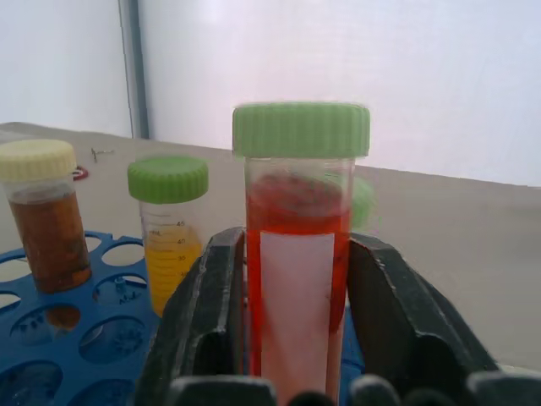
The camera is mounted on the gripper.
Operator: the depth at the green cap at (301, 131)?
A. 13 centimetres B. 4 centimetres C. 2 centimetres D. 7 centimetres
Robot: D. 7 centimetres
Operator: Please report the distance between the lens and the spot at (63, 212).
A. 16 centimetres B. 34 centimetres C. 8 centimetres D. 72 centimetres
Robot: A. 16 centimetres
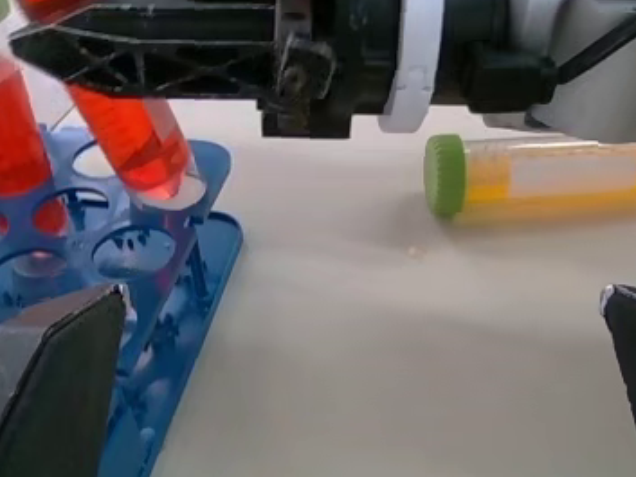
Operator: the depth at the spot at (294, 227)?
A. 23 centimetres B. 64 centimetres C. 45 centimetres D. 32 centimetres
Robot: D. 32 centimetres
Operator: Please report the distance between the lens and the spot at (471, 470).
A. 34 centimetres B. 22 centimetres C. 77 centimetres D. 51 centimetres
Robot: B. 22 centimetres
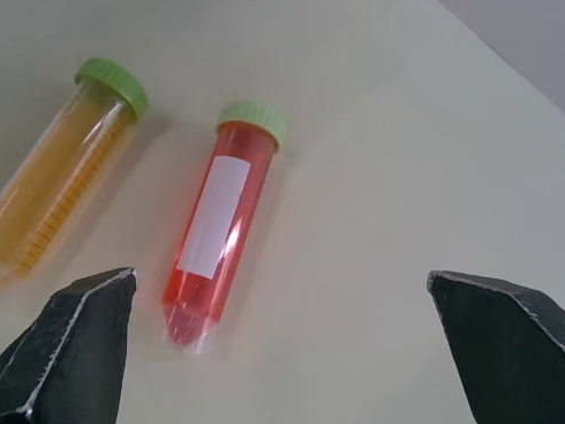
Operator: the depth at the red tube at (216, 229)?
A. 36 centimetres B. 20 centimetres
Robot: B. 20 centimetres
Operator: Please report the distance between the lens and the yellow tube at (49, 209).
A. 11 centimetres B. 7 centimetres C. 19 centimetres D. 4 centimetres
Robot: C. 19 centimetres
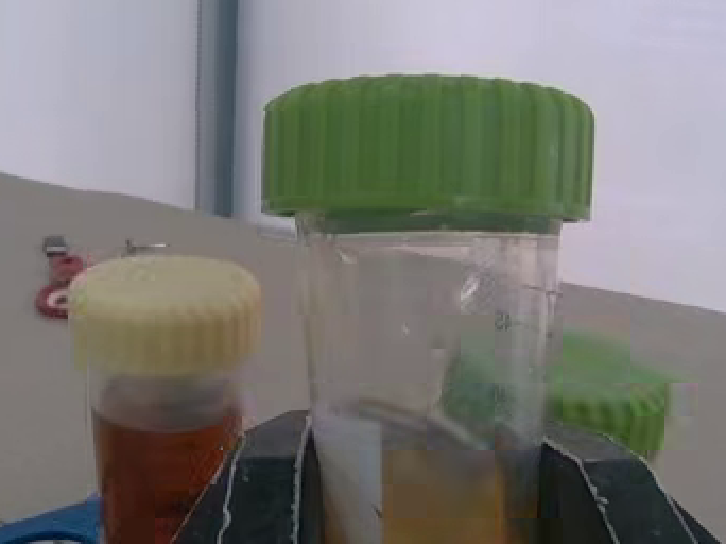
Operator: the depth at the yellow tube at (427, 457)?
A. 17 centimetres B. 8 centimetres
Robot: B. 8 centimetres
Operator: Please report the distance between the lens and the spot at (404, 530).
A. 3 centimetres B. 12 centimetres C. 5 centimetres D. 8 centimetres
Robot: D. 8 centimetres
